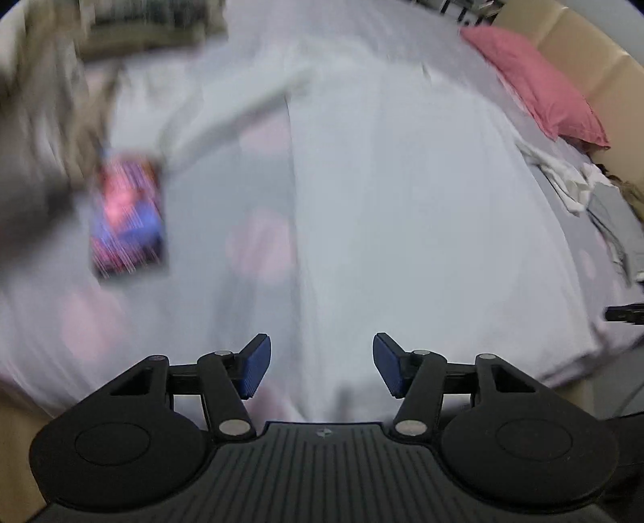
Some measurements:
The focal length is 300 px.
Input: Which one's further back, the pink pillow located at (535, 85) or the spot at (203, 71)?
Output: Probably the pink pillow located at (535, 85).
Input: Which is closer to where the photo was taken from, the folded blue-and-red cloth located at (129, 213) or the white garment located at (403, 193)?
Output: That's the folded blue-and-red cloth.
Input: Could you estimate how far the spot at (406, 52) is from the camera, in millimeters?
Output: The depth is 621 millimeters.
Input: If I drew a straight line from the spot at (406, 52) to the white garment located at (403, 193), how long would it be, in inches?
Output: roughly 22.4 inches
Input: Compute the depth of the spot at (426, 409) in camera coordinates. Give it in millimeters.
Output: Roughly 68 millimeters from the viewpoint.
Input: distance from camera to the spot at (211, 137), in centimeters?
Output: Close to 31.3 centimeters.
